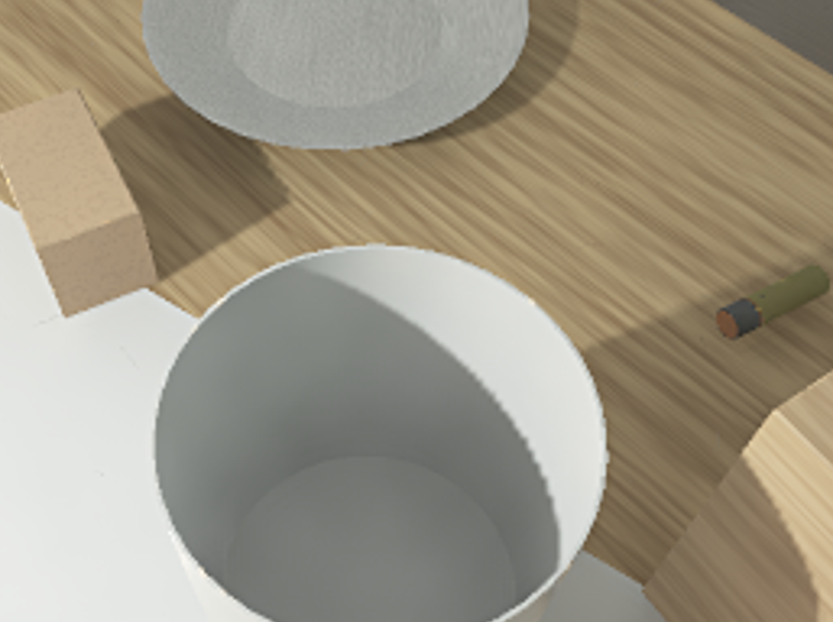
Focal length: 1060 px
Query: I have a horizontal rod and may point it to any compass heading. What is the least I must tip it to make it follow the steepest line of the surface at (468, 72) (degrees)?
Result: 22 degrees
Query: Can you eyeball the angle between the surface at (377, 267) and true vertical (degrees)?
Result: 1 degree
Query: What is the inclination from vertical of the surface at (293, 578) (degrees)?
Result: 90 degrees
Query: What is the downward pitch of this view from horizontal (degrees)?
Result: 56 degrees
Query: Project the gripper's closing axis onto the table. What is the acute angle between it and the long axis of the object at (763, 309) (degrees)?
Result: 28 degrees
